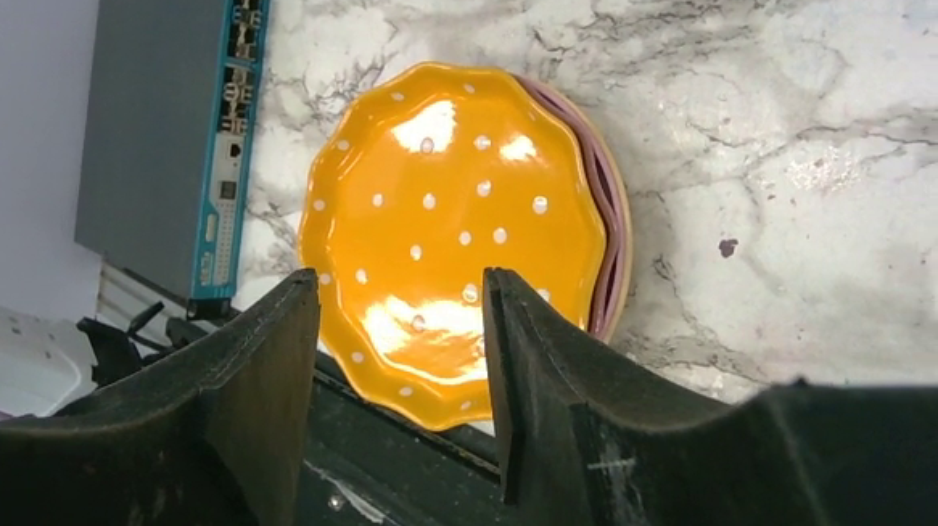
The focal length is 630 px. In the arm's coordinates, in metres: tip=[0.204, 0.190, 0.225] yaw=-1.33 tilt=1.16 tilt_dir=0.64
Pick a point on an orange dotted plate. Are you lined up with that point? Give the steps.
Orange dotted plate: pixel (446, 177)
Spot straight below the gripper: (709, 282)
Offset right in the image ≈ -0.122 m
Offset up in the image ≈ 0.061 m
Image right, in the arm's axes = (cos(yaw), sin(yaw)) = (cos(-1.33), sin(-1.33)) = (0.238, -0.971)
Image up, in the arm's axes = (-sin(yaw), cos(yaw)) = (0.971, 0.238)
Move = offset right * image right + offset up * image up = -0.122 * (0.238, -0.971) + 0.061 * (0.971, 0.238) = (0.030, 0.133) m
Goal = tip + move = (0.204, 0.190) + (0.030, 0.133) = (0.234, 0.323) m
Length of the move = sqrt(0.030^2 + 0.133^2) = 0.136 m
Lined up (within 0.02 m)? 0.136 >= 0.02, so no
